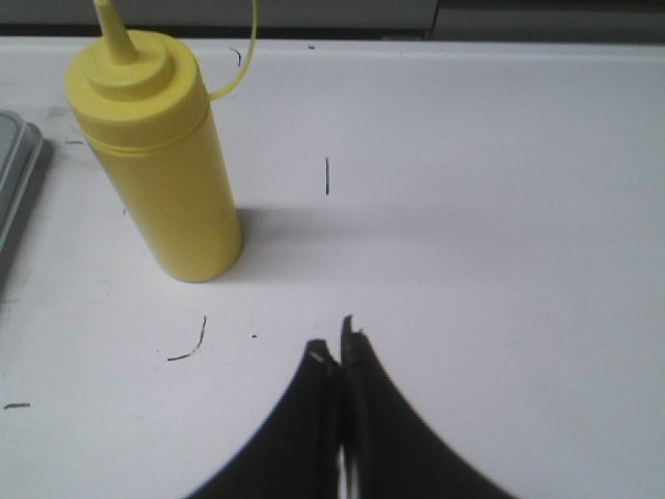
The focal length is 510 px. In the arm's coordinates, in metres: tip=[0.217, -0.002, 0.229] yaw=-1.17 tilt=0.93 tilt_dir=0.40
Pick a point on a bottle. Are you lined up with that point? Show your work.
Bottle: at (139, 99)
Going straight down, the gripper lands at: (342, 497)
Offset right in the picture ≈ -0.089 m
Offset up in the picture ≈ 0.143 m
Picture right, in the arm's axes = (cos(yaw), sin(yaw)) = (cos(-1.17), sin(-1.17)) = (0.390, -0.921)
Picture up, in the arm's axes = (-sin(yaw), cos(yaw)) = (0.921, 0.390)
Move = offset right * picture right + offset up * picture up = -0.089 * (0.390, -0.921) + 0.143 * (0.921, 0.390) = (0.097, 0.138) m
Target = tip + move = (0.217, -0.002) + (0.097, 0.138) = (0.314, 0.136) m
Distance to move = sqrt(0.097^2 + 0.138^2) = 0.169 m
Lined up (within 0.02 m)? 0.169 >= 0.02, so no
